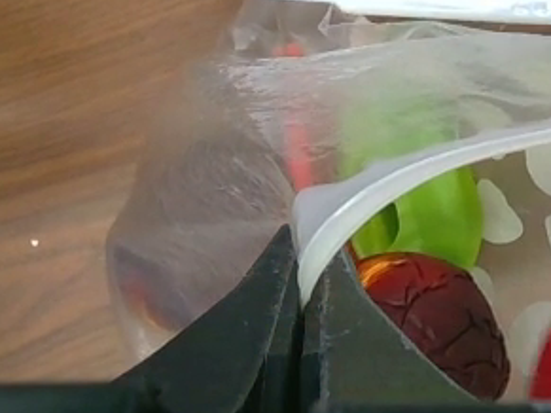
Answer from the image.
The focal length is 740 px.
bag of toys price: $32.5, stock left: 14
How far off is the desk near (19, 190) from whoever took this picture? I need it in millimeters.
390 mm.
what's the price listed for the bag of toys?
$32.5
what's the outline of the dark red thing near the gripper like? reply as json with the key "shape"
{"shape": "rounded"}
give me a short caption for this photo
gripper holding the edge of a plastic bag
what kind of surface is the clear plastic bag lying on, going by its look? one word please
wooden
